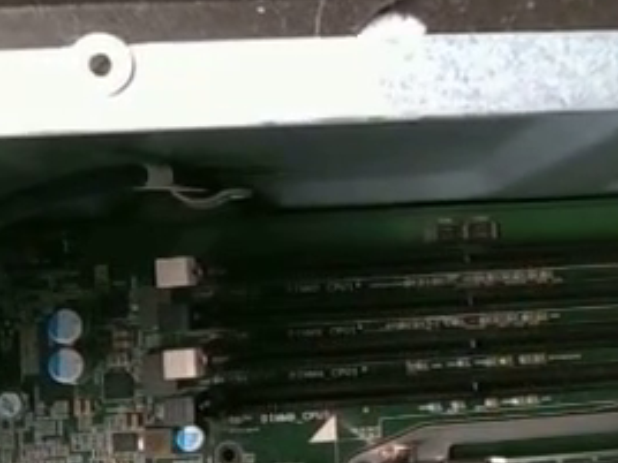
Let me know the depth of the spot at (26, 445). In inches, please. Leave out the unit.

8.5

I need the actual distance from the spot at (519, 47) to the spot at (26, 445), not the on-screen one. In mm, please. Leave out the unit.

176

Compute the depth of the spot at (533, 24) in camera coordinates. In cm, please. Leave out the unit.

7.4

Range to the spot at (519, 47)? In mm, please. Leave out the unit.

74

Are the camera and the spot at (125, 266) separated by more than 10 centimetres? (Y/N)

Y

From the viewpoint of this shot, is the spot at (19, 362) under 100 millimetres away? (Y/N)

N

